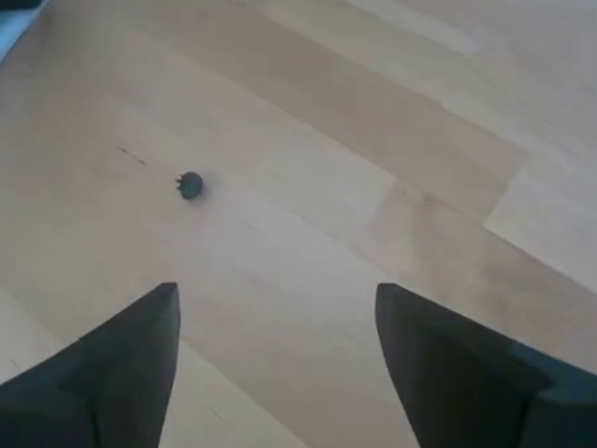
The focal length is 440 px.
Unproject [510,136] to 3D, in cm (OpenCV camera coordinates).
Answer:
(11.1, -4.6, 24.5)

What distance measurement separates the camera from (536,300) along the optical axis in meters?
0.22

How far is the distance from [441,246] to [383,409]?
0.09m

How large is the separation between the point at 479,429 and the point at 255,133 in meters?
0.22

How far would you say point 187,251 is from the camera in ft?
0.82

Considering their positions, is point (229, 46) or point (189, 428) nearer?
point (189, 428)

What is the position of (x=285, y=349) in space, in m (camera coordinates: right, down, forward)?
(-0.007, 0.066, 0.229)

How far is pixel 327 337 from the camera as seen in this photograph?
22.9cm

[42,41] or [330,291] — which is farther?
[42,41]

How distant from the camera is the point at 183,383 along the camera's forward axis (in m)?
0.23

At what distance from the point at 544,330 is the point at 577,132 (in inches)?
4.09

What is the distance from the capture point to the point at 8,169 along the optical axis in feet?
0.91

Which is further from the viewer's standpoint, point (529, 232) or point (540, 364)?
point (529, 232)

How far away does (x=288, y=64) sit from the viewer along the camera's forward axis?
10.73 inches

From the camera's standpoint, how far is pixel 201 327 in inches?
9.33

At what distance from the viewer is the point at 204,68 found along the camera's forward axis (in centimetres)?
27.9

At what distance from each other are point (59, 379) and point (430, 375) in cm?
6.5
